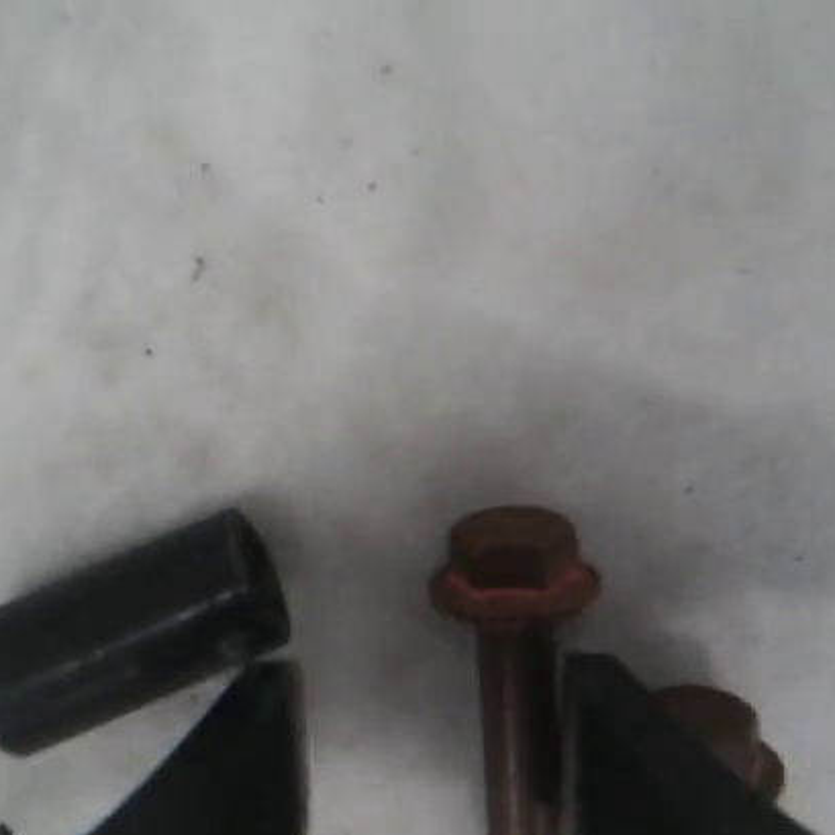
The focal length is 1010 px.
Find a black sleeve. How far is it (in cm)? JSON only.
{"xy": [123, 631], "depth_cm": 11.0}
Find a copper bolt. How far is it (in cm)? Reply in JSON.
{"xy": [515, 697], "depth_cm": 11.8}
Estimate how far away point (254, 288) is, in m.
0.122
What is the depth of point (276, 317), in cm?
12.2
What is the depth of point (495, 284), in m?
0.125
